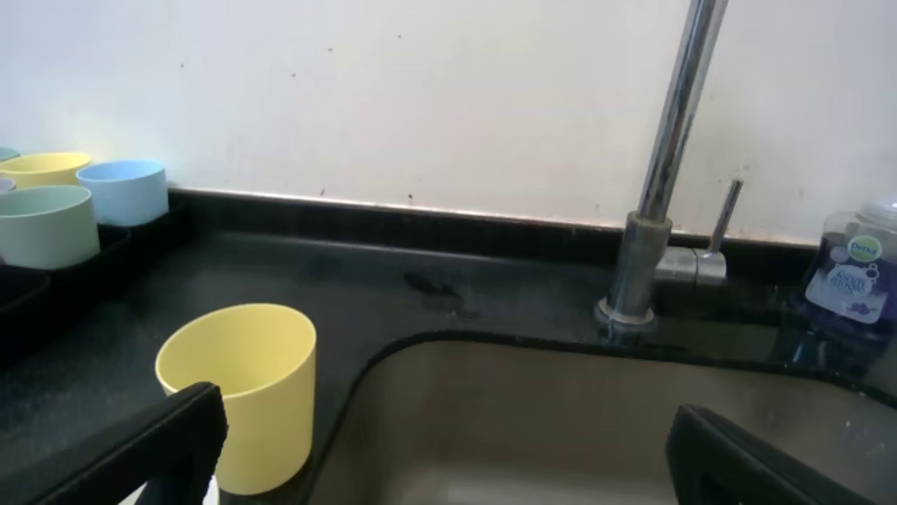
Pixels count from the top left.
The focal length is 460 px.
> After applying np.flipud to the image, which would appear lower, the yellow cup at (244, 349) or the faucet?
the faucet
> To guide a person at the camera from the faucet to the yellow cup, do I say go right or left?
left
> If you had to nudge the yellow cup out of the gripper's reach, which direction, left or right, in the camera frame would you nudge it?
left
